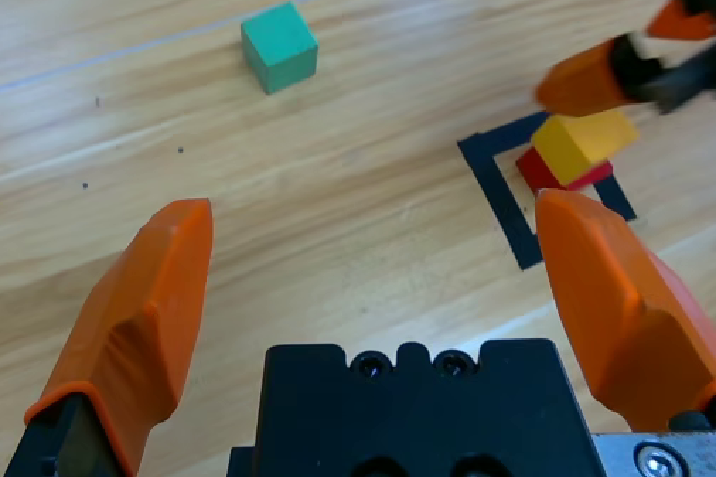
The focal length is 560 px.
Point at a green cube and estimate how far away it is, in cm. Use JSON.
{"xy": [279, 46], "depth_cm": 37.9}
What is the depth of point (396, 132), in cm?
41.0
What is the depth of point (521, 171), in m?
0.41
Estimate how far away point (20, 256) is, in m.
0.36
